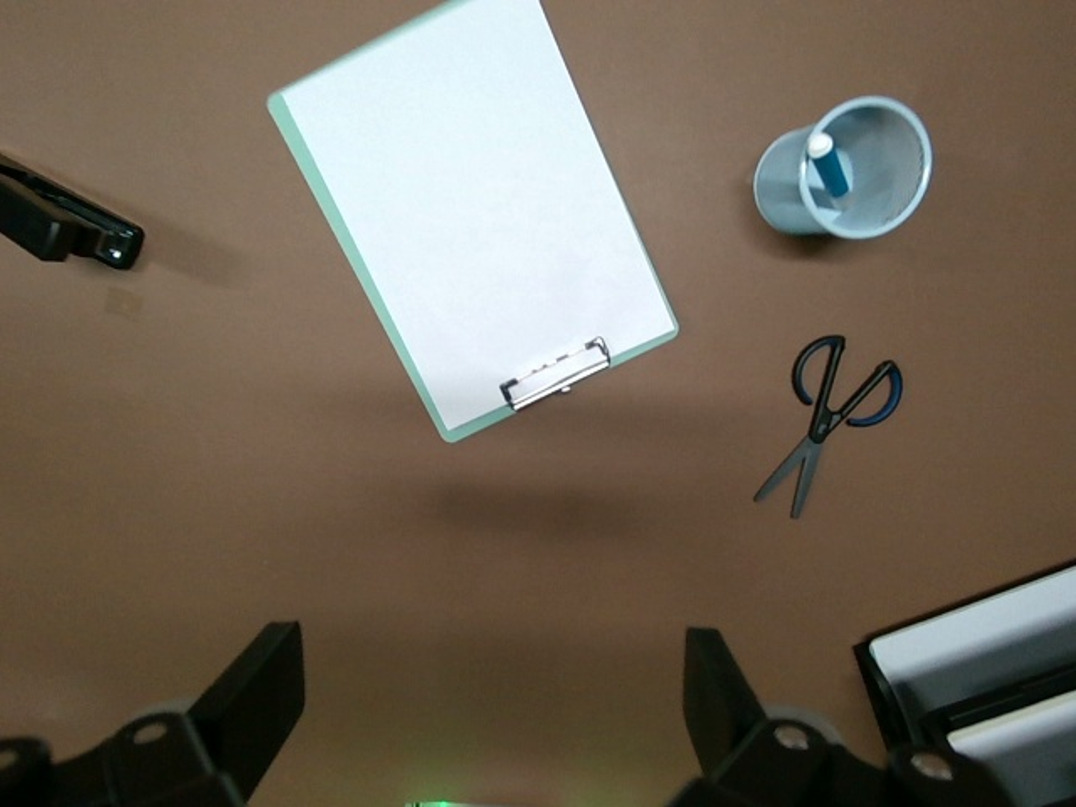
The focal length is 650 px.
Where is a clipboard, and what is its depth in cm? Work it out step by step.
Position in the image: (446, 150)
Opposite edges: (354, 272), (600, 150)
Apparent span = √((600 - 354)² + (272 - 150)²) = 275 px
True span ≈ 22.0 cm
Depth = focal length × true span / apparent span = 650 × 22.0 / 275 = 52.0 cm
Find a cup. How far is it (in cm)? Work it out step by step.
Position in the image: (883, 150)
Opposite edges: (816, 123), (877, 234)
Apparent span = √((877 - 816)² + (234 - 123)²) = 127 px
True span ≈ 8.7 cm
Depth = focal length × true span / apparent span = 650 × 8.7 / 127 = 44.5 cm
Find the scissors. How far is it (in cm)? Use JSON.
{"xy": [824, 421], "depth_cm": 55.9}
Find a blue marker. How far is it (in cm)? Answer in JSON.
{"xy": [819, 147], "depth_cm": 40.9}
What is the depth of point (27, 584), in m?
0.581
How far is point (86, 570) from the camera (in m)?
0.580
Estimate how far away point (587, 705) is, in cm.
61.4
